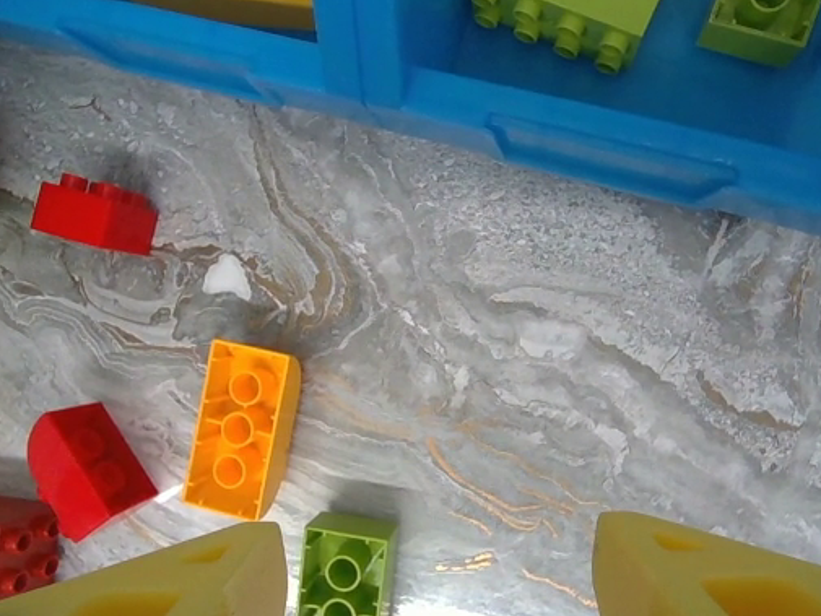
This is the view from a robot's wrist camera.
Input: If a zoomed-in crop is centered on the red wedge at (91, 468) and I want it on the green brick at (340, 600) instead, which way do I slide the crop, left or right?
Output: right
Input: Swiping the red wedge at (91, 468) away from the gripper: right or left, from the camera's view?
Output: left
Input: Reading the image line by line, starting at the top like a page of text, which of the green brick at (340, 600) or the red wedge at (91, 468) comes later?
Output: the green brick
